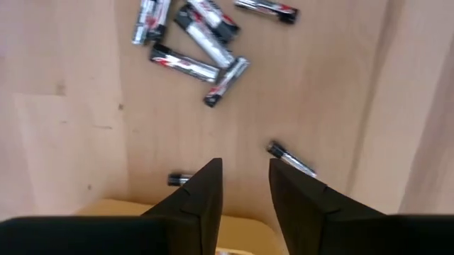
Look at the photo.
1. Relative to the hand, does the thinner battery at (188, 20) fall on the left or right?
Pretty sure it's left.
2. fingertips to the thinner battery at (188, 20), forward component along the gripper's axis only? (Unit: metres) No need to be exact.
0.07m or so.
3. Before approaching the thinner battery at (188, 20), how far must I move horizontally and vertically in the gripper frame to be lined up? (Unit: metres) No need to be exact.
You'd move 0.04m to the left and 0.07m up.
